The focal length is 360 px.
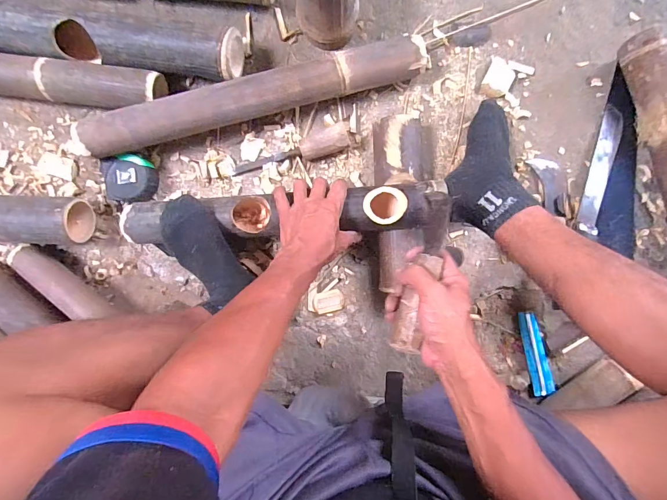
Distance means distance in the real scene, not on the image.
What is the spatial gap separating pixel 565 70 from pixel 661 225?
31.0 centimetres

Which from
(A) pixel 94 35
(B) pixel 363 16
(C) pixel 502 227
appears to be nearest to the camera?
(C) pixel 502 227

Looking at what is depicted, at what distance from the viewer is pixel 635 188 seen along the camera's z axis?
24.88 inches

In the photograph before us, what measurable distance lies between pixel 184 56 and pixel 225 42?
0.067 metres

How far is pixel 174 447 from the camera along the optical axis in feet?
0.759

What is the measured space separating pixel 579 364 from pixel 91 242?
84.8 cm

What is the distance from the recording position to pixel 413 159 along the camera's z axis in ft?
1.874

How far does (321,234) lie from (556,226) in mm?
298

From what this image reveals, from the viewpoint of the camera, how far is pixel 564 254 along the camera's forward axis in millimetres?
435

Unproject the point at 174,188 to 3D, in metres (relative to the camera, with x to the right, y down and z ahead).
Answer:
(-0.272, -0.105, 0.623)

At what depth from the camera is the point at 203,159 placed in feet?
2.023

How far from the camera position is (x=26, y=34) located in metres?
0.537

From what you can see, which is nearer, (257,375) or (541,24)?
(257,375)

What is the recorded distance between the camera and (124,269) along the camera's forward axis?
0.633 metres

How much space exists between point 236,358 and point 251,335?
0.029 metres

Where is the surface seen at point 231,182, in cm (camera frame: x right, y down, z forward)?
(-17.5, -11.6, 62.4)

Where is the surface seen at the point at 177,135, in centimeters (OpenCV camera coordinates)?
(-23.8, -17.5, 55.5)

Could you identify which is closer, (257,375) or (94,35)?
(257,375)

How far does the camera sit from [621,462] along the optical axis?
36.2 cm

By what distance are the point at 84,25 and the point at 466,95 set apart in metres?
0.605

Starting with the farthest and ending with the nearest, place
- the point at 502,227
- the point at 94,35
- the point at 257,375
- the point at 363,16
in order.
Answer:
the point at 363,16
the point at 94,35
the point at 502,227
the point at 257,375

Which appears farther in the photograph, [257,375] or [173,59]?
[173,59]

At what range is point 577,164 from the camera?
624 millimetres
